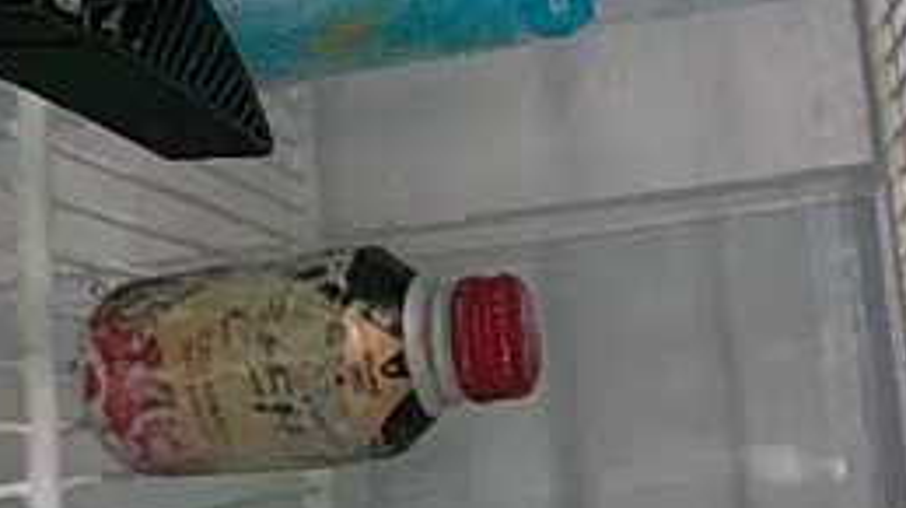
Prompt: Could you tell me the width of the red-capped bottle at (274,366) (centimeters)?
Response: Maybe 5.9 centimeters.

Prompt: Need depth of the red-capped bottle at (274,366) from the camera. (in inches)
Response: Close to 8.1 inches.

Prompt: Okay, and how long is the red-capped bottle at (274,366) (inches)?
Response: close to 5.2 inches

